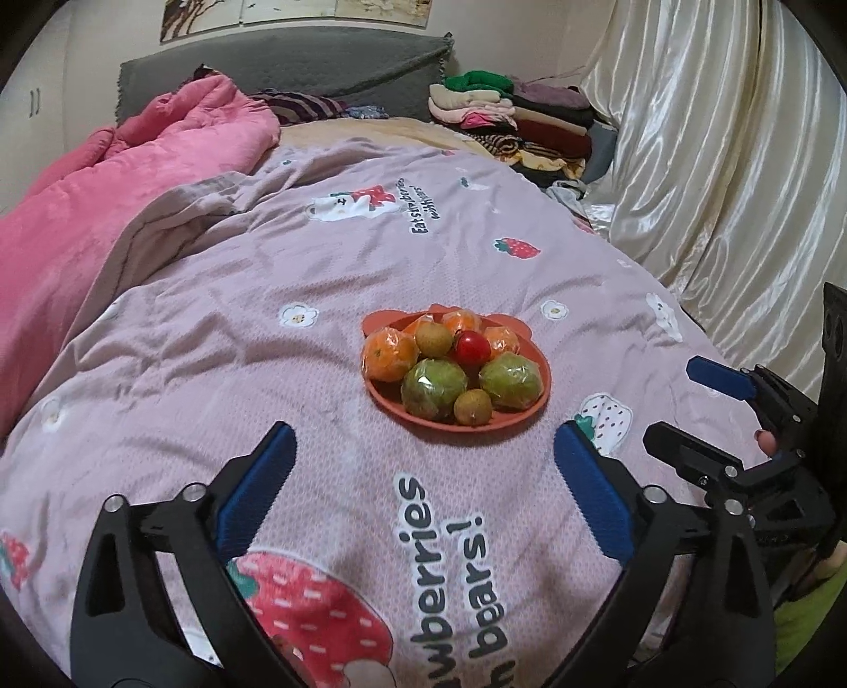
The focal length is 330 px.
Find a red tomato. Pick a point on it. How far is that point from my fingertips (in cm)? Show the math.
Where the fingertips would meet: pixel (422, 423), depth: about 13.1 cm
Red tomato: pixel (472, 347), depth: about 25.1 cm
Ahead = object depth - fingertip depth = 25.1 - 13.1 = 12.0 cm
Right of the fingertips: about 3.9 cm
Down from the fingertips: about -2.8 cm
Straight-line distance = sqrt(ahead^2 + right^2 + down^2) = sqrt(12.0^2 + 3.9^2 + (-2.8)^2) = 12.9 cm
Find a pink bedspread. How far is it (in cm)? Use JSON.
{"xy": [223, 339], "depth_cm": 23.5}
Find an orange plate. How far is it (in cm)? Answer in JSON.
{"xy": [522, 419], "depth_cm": 22.5}
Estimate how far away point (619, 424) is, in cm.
25.0
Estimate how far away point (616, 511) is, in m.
0.063
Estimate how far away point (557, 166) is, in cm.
151.0
